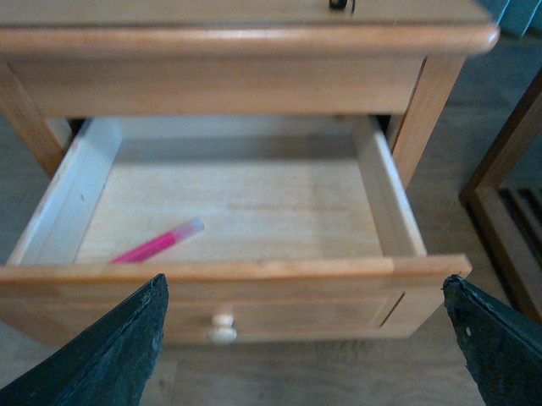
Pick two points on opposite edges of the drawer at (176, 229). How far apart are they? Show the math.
True size ≈ 34.8 cm
Opposite edges: (24, 231), (416, 226)
Apparent size = √((416 - 24)² + (231 - 226)²) = 392 px
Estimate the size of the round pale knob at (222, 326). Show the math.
True size ≈ 2.4 cm
Opposite edges: (222, 314), (222, 344)
Apparent size = 344 - 314 = 30 px
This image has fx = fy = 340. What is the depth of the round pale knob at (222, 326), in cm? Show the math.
Depth = focal length · true size / apparent size = 340 · 2.4 / 30 = 27.2 cm
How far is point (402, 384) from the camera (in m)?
0.564
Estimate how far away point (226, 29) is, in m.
0.282
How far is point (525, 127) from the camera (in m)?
0.634
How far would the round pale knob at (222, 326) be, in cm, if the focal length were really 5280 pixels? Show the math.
Depth = focal length · true size / apparent size = 5280 · 2.4 / 30 = 422.4 cm
